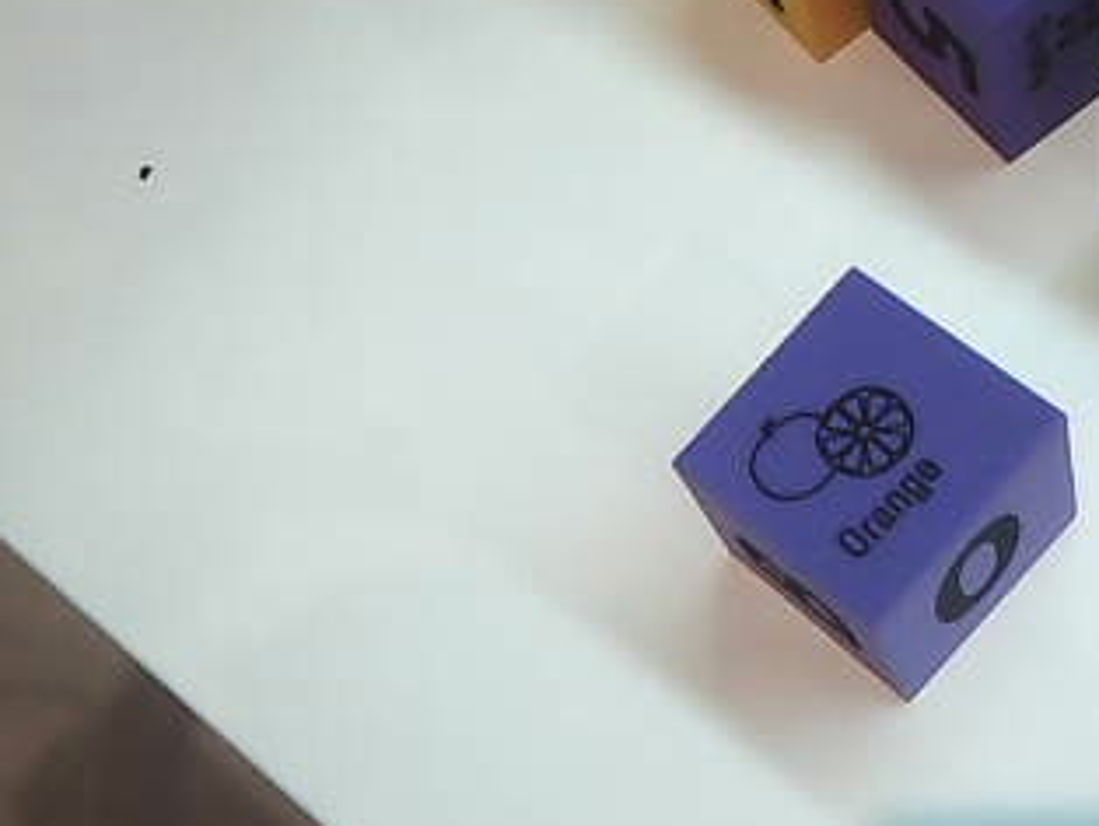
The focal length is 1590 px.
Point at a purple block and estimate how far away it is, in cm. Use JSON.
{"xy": [880, 467], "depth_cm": 28.6}
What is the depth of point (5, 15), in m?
0.459
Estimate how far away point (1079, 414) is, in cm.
33.3
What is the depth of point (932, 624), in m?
0.301
